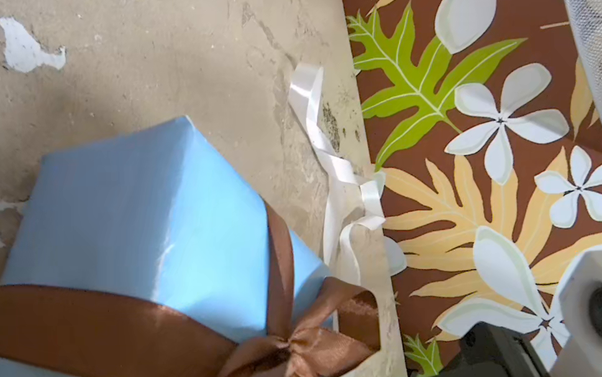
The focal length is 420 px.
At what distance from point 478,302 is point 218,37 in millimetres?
558

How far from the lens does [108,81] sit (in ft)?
0.679

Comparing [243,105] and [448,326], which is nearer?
[243,105]

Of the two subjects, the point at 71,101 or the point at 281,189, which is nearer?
the point at 71,101

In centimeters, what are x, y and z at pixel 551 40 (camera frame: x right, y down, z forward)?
(32.5, -17.8, 64.2)

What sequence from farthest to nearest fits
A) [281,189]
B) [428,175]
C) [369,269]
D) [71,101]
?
[428,175]
[369,269]
[281,189]
[71,101]

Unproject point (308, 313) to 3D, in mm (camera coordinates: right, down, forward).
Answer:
(2, 47, 166)

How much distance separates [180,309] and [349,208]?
15.75 inches

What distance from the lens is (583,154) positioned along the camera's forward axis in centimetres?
62.9

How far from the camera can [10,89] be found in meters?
0.157

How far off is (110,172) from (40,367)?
0.192ft

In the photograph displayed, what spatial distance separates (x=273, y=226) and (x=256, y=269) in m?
0.020

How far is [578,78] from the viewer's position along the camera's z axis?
631 millimetres

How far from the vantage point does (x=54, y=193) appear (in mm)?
136

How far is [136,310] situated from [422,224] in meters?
0.653

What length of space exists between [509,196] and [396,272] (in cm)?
19.4

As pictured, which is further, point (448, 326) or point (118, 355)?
point (448, 326)

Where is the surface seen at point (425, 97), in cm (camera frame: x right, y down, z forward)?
(18.5, -12.7, 70.4)

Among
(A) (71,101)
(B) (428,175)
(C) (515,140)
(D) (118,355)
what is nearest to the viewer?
(D) (118,355)

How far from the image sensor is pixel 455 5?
686mm

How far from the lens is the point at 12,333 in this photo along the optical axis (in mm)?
109

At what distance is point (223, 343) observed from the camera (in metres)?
0.121

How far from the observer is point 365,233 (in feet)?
1.890
